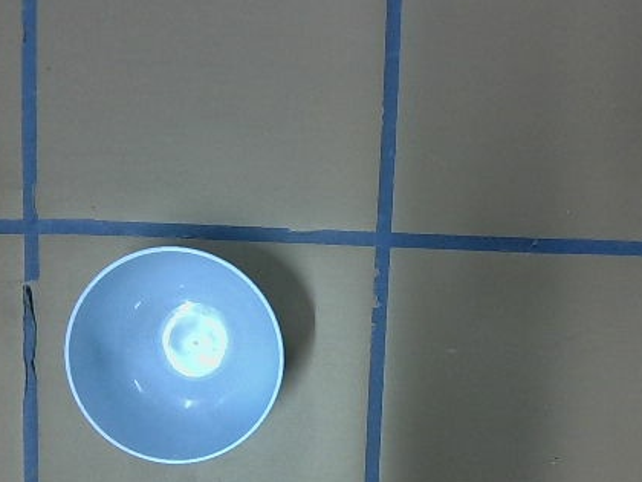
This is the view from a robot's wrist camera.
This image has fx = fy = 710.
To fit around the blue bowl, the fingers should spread 5.4 inches.
